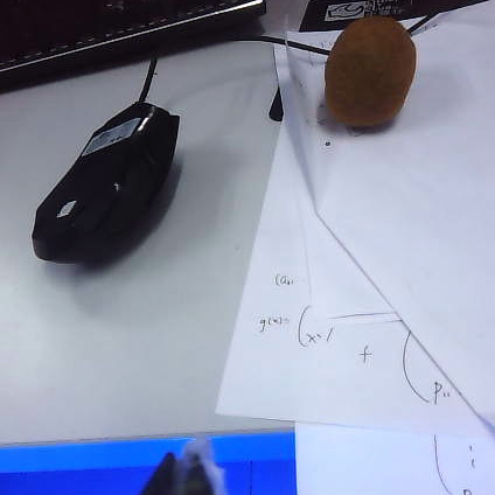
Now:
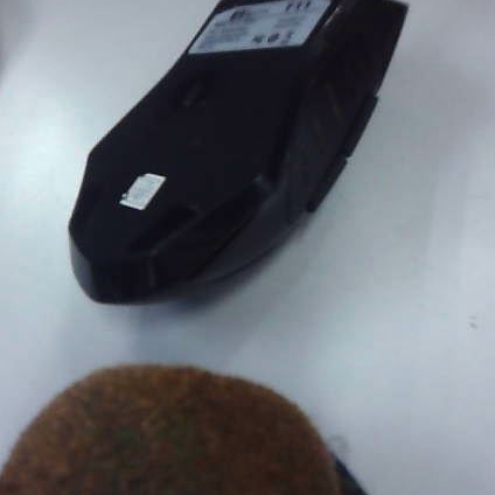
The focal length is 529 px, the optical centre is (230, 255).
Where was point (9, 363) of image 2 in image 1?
[5, 319]
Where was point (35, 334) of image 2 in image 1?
[18, 304]
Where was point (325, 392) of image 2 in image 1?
[170, 286]
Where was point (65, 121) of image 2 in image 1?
[20, 212]
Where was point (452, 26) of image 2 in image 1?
[225, 130]
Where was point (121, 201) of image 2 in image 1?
[57, 216]
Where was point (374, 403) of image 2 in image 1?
[192, 283]
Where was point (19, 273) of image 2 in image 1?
[3, 282]
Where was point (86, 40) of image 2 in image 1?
[26, 172]
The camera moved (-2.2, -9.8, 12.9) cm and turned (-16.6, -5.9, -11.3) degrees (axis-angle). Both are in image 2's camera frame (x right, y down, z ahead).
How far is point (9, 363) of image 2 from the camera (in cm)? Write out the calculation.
Same point in image 1: (5, 319)
Lens distortion: small
Corrected for the turn = (5, 319) rotated by (16.6, 5.9, 11.3) degrees = (70, 126)
Shift in y = 126 - 363 = -237 px
Pixels from centre = 126 - 255 = -129 px
Depth = (focal length * move down - pixels from centre * move ahead) / shift = (529 * (-9.8) - (-129) * 12.9) / (-237) = (-5184.2 - (-1664.1)) / (-237) = -3520.1 / (-237) = 14.9 cm
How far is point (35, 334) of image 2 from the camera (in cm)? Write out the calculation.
Same point in image 1: (18, 304)
Lens distortion: small
Corrected for the turn = (18, 304) rotated by (16.6, 5.9, 11.3) degrees = (84, 114)
Shift in y = 114 - 334 = -220 px
Pixels from centre = 114 - 255 = -141 px
Depth = (focal length * move down - pixels from centre * move ahead) / shift = (529 * (-9.8) - (-141) * 12.9) / (-220) = (-5184.2 - (-1818.9)) / (-220) = -3365.3 / (-220) = 15.3 cm
